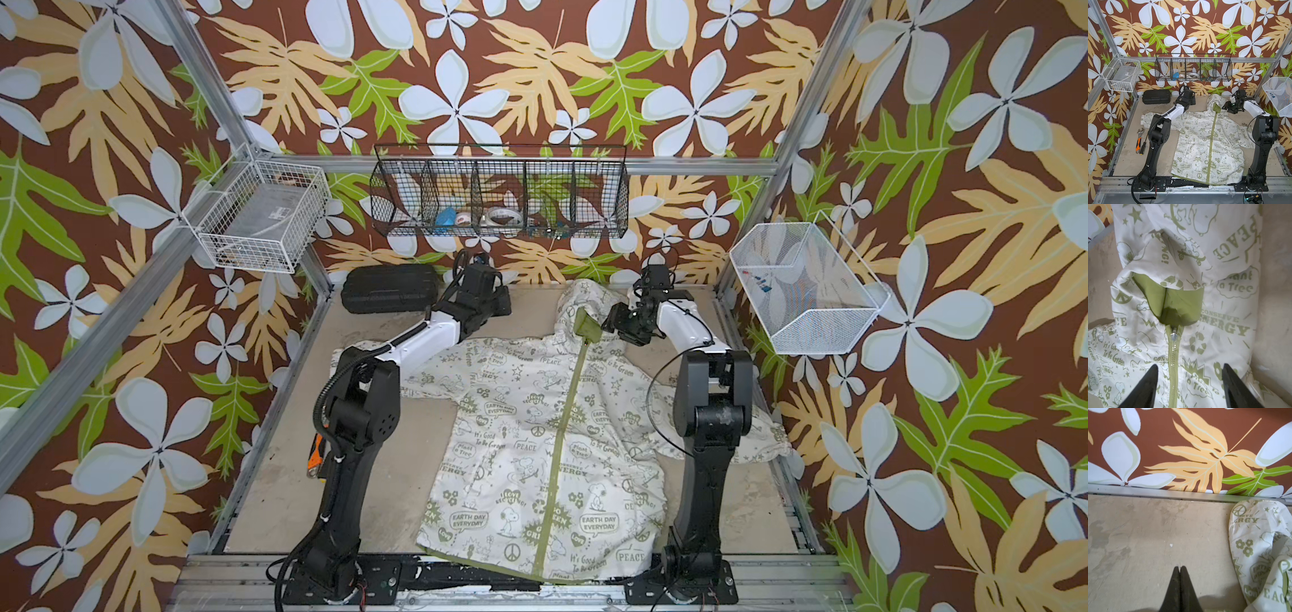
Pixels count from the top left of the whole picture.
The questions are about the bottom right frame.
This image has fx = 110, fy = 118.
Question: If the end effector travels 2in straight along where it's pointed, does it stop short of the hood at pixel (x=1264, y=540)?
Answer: Yes

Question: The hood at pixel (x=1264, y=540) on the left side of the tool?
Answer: No

